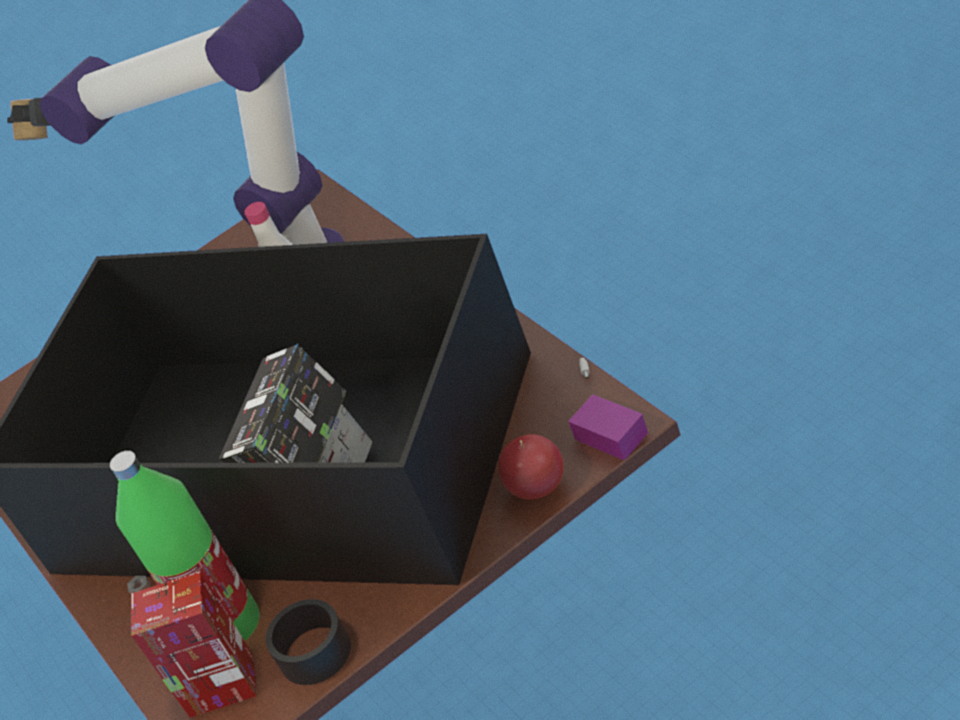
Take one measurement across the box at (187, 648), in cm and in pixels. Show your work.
Actual span ≈ 10.4 cm
Opposite edges: (155, 669), (231, 621)
Span in pixels = √((231 - 155)² + (669 - 621)²) = 90 px
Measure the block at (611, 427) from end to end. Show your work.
Actual span ≈ 9.1 cm
Opposite edges: (576, 413), (641, 440)
Span in pixels = √((641 - 576)² + (440 - 413)²) = 70 px
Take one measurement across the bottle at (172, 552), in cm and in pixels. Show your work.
Actual span ≈ 8.4 cm
Opposite edges: (148, 569), (209, 529)
Span in pixels = √((209 - 148)² + (569 - 529)²) = 73 px
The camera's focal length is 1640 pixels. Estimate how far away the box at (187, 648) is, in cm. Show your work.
Distance from the camera = focal length × actual span / span in pixels = 1640 × 10.4 / 90 = 189.5 cm
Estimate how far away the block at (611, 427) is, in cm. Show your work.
Distance from the camera = focal length × actual span / span in pixels = 1640 × 9.1 / 70 = 213.2 cm
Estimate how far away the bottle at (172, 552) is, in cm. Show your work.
Distance from the camera = focal length × actual span / span in pixels = 1640 × 8.4 / 73 = 188.7 cm
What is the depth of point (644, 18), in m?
4.271
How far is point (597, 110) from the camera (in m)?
4.037
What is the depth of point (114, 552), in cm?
214.4
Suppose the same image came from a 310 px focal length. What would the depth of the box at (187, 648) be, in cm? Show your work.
Distance from the camera = focal length × actual span / span in pixels = 310 × 10.4 / 90 = 35.8 cm
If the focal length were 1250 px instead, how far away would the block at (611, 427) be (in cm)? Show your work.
Distance from the camera = focal length × actual span / span in pixels = 1250 × 9.1 / 70 = 162.5 cm
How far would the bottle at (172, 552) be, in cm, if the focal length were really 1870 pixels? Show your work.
Distance from the camera = focal length × actual span / span in pixels = 1870 × 8.4 / 73 = 215.2 cm
